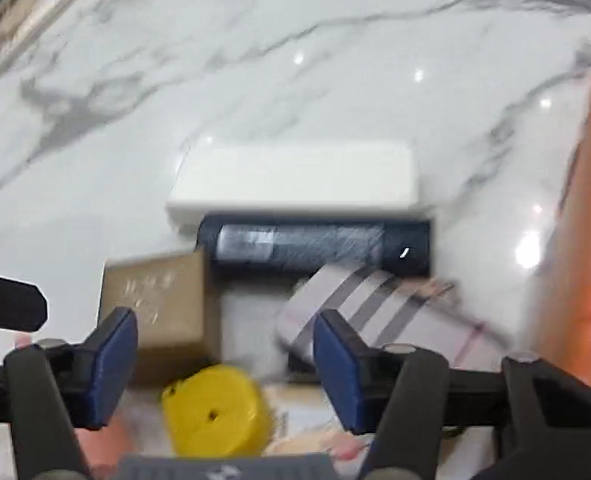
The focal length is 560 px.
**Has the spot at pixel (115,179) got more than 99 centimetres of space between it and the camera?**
No.

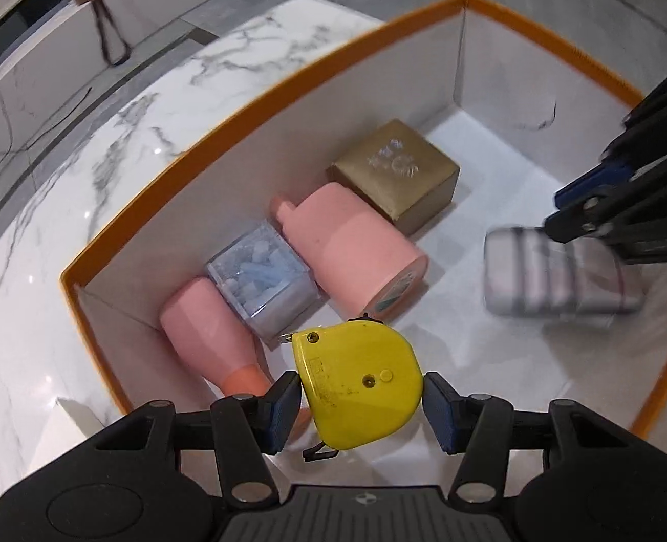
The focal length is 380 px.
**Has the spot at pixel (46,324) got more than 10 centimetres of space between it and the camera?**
Yes.

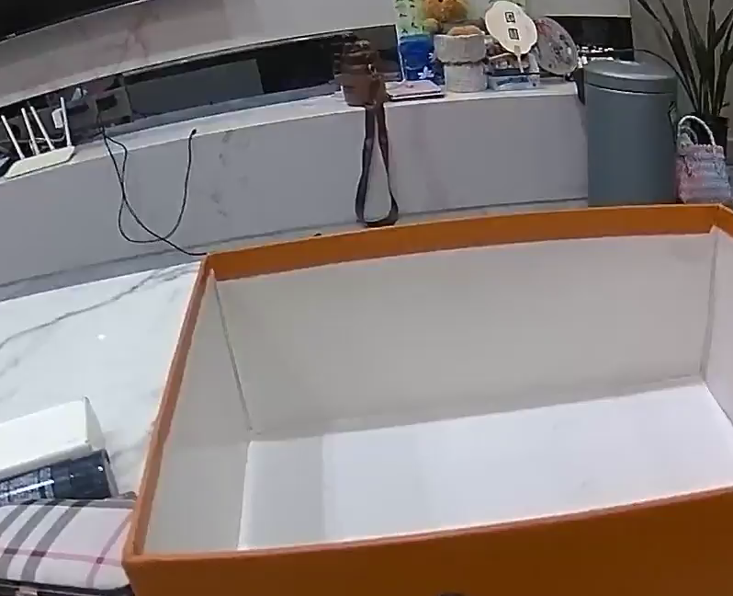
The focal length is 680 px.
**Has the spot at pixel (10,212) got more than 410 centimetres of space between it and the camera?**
No.

